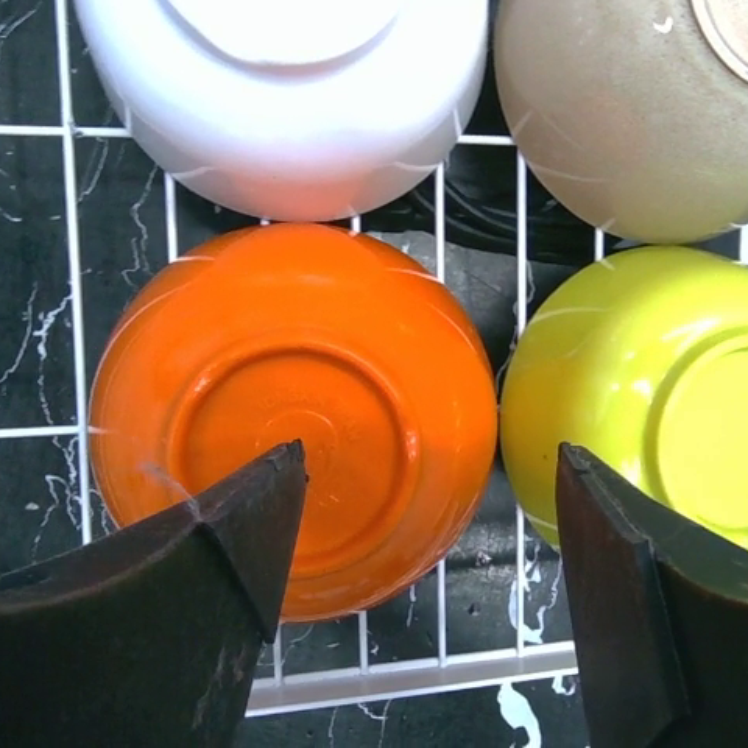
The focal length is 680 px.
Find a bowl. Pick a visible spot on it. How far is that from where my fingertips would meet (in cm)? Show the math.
Where the fingertips would meet: pixel (425, 461), depth ~ 14.9 cm
Bowl: pixel (296, 335), depth ~ 14.8 cm
Forward = object depth - fingertip depth = 14.8 - 14.9 = -0.1 cm
Right of the fingertips ~ -2.8 cm
Down from the fingertips ~ -2.8 cm
Straight-line distance = sqrt(forward**2 + right**2 + down**2) = sqrt((-0.1)**2 + (-2.8)**2 + (-2.8)**2) = 4.0 cm
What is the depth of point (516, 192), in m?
0.249
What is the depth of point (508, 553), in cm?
26.8
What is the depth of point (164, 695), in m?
0.077
